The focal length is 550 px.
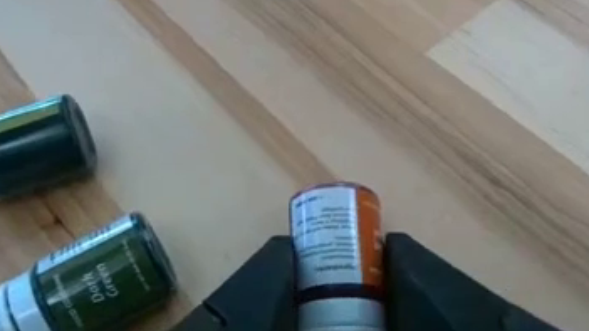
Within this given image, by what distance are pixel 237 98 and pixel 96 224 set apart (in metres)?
0.047

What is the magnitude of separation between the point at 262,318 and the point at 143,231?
0.141 feet

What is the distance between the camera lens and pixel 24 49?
15.6 centimetres

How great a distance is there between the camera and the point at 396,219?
12.2 centimetres

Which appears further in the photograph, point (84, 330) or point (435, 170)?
point (435, 170)

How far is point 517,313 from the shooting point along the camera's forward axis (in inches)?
2.79

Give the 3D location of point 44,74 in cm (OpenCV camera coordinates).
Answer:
(-6.9, -2.5, 15.0)

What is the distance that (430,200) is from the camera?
12.4 cm

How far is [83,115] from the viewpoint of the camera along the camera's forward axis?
129 millimetres

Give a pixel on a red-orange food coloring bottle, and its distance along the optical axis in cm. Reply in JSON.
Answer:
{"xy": [334, 234], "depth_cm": 10.0}

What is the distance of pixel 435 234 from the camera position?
0.120 meters

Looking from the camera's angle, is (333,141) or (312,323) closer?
(312,323)

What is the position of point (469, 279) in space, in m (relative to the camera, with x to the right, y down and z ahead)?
(0.026, 0.017, 0.082)

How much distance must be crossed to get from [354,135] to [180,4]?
0.069 m

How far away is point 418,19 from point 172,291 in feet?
0.328

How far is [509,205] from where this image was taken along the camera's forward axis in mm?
122

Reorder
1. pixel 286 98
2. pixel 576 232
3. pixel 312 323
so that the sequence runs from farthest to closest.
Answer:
pixel 286 98
pixel 576 232
pixel 312 323

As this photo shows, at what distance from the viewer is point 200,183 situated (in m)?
0.129
